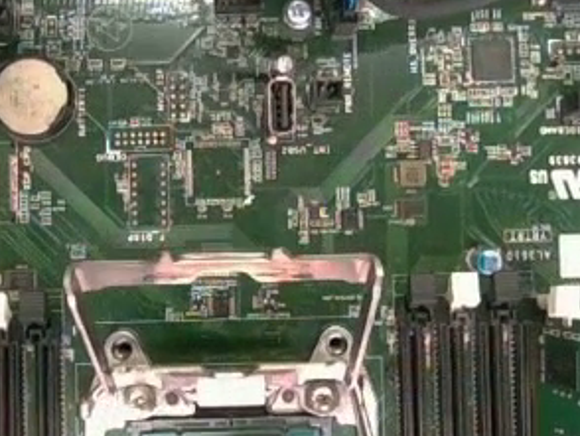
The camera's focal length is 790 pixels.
**What's the range from the camera to pixel (174, 229)? Tell me briefly.**
8.1 in or so.

**Give the 3D distance separating the cpu cover at (229, 391) and pixel (435, 352). Tell me briefly.**
Roughly 2.1 in in a straight line.

**Tell me the distance between pixel (85, 52) and pixel (289, 314). Tell me briefly.**
Estimated: 3.5 in.

**Estimate how far from the lens the cpu cover at (229, 391) is. Tell me briefly.**
Around 7.9 in.

**How far off is pixel (435, 352) from whoever took this picture? Tell me briefly.**
8.1 in from the camera.

**How far does pixel (208, 281) lie from the point of view of this shot? Tell me briefly.**
Its depth is about 8.1 in.

**distance camera pixel (332, 115)
Tell me briefly.**
Estimated at 8.2 in.

